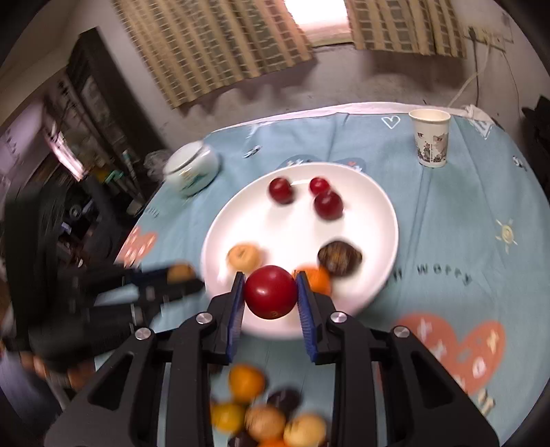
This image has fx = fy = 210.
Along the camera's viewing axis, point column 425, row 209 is 8.9 inches out.
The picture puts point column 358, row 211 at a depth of 10.3 inches.
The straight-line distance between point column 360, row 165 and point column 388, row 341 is 12.2 inches.
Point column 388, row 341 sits 2.5 inches from the camera.
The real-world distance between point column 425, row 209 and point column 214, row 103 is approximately 47.5 inches.
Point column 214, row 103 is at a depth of 41.6 inches.
